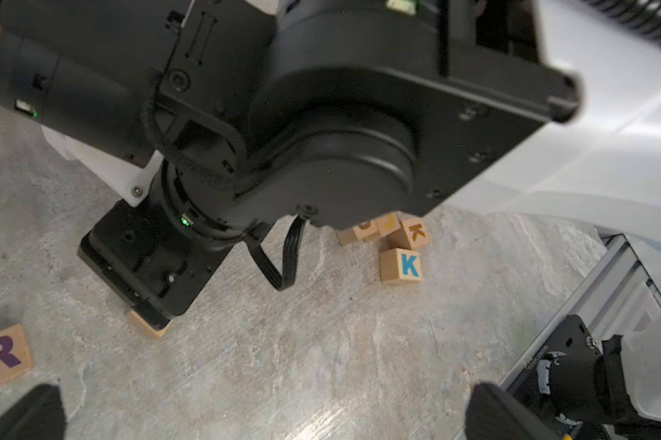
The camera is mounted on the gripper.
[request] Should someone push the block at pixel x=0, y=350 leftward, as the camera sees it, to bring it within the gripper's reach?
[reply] no
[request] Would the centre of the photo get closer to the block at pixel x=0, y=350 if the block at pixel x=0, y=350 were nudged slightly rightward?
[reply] yes
